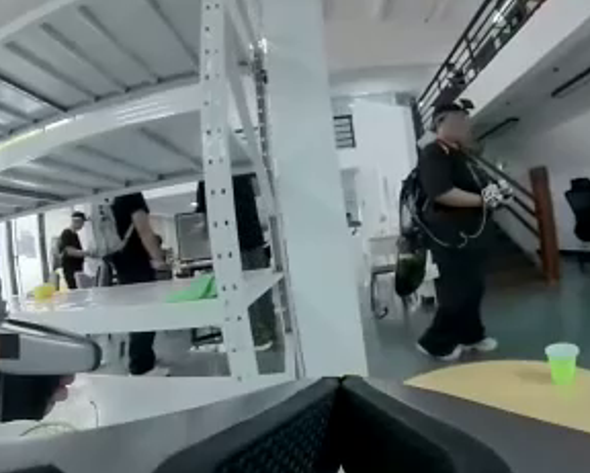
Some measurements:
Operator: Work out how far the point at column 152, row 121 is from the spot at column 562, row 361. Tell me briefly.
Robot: About 40.6 inches.
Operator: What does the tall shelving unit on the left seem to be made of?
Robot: White painted metal
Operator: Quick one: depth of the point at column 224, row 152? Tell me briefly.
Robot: 23.0 inches from the camera.
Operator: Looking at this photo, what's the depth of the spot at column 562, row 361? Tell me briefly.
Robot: Approximately 19.7 inches.
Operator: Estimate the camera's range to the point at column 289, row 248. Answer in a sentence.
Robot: The camera is 40.5 inches from the point at column 289, row 248.
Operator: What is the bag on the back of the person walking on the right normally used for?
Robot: It is normally used for carrying belongings on your back.
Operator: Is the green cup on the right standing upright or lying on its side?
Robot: The green cup is standing upright.
